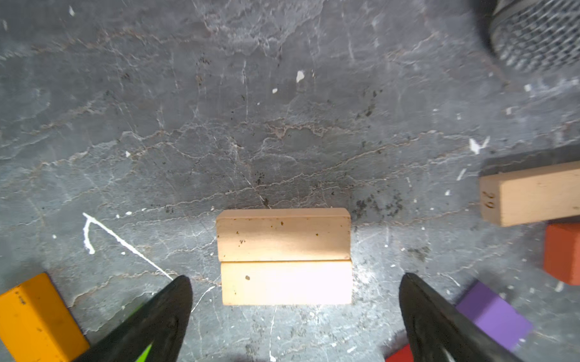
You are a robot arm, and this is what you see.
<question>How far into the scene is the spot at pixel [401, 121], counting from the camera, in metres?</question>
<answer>0.123 metres or so.</answer>
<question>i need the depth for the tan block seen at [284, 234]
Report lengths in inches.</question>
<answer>I'd estimate 4.7 inches.</answer>
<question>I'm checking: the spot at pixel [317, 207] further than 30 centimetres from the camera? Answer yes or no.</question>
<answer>No</answer>
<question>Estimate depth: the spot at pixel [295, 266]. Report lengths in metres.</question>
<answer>Close to 0.122 metres.</answer>
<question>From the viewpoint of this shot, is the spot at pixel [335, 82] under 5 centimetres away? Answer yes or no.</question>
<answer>No</answer>
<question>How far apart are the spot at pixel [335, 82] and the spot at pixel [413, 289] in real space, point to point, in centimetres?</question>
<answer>approx 10.2 centimetres</answer>
